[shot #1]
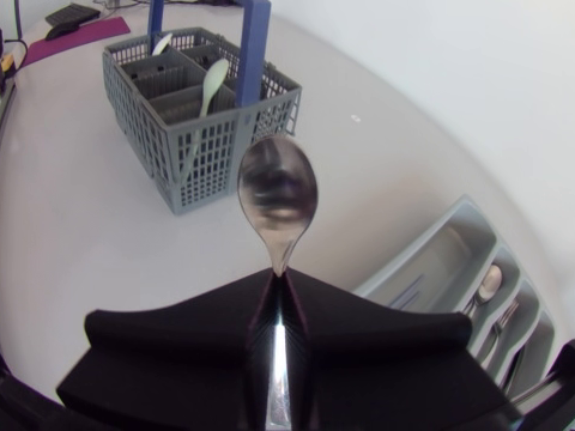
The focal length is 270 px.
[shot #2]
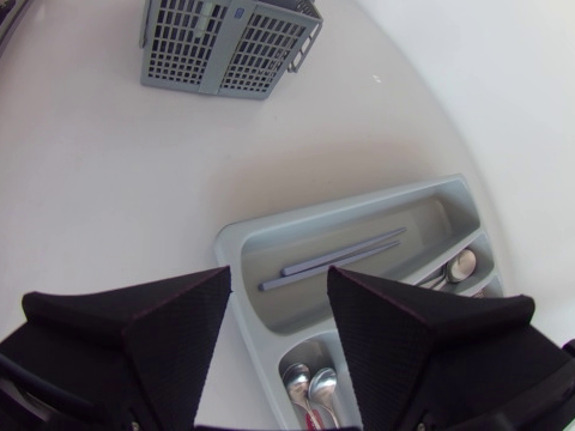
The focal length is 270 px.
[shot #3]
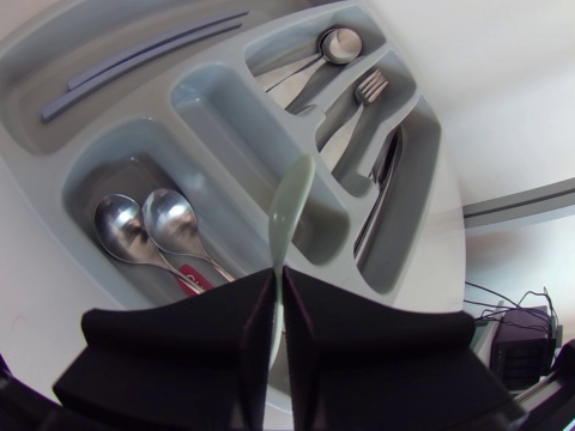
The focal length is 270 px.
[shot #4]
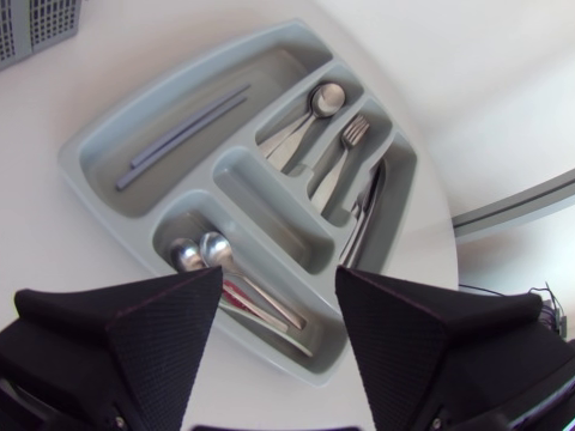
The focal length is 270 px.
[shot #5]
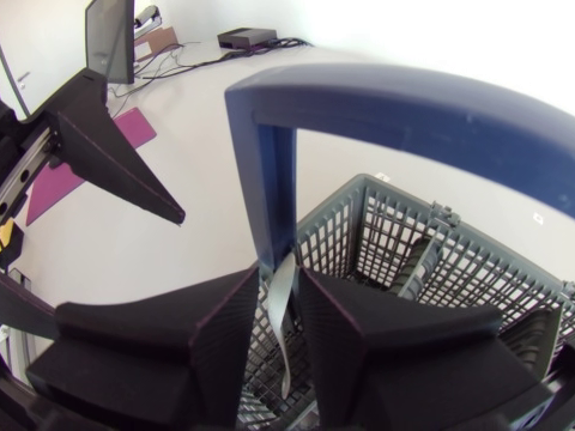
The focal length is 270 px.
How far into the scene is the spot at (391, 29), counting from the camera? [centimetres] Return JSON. {"result_cm": 51.9}
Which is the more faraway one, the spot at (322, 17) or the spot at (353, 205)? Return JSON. {"result": "spot at (322, 17)"}
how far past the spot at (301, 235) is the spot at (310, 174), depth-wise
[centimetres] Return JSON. {"result_cm": 19.5}
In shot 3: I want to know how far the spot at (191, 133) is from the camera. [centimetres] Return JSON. {"result_cm": 11.2}
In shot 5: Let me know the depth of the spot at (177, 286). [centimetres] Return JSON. {"result_cm": 25.9}
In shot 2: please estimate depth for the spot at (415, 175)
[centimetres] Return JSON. {"result_cm": 37.9}
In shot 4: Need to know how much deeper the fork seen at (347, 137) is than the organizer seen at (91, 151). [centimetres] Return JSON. {"result_cm": 19.4}
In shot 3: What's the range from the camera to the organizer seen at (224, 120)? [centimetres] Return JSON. {"result_cm": 14.9}
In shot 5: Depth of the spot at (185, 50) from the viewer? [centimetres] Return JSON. {"result_cm": 101.1}
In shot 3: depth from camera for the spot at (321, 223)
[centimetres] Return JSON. {"result_cm": 16.9}
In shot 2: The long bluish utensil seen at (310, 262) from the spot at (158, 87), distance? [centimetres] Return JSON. {"result_cm": 22.6}
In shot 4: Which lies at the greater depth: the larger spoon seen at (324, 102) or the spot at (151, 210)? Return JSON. {"result": "larger spoon seen at (324, 102)"}
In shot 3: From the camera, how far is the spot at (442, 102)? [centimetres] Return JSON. {"result_cm": 55.0}
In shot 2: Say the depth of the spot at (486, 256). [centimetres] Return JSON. {"result_cm": 31.4}
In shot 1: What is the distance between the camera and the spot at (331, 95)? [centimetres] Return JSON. {"result_cm": 51.4}
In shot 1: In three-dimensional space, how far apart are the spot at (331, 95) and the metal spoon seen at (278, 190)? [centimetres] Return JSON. {"result_cm": 49.9}
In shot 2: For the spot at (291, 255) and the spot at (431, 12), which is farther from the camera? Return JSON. {"result": "spot at (431, 12)"}
